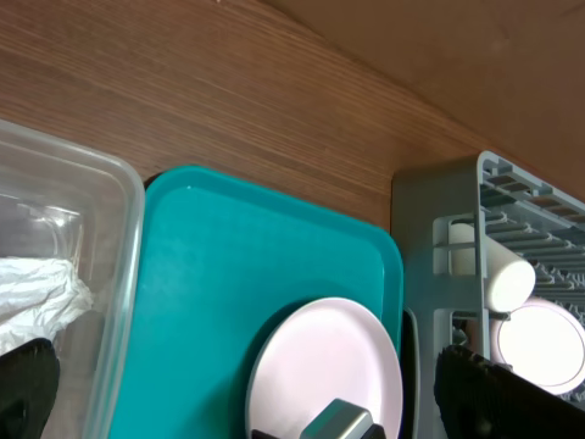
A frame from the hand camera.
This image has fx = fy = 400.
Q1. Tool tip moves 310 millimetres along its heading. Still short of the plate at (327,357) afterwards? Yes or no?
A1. no

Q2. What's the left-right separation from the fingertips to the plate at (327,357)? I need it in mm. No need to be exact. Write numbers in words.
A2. right by seventy-six millimetres

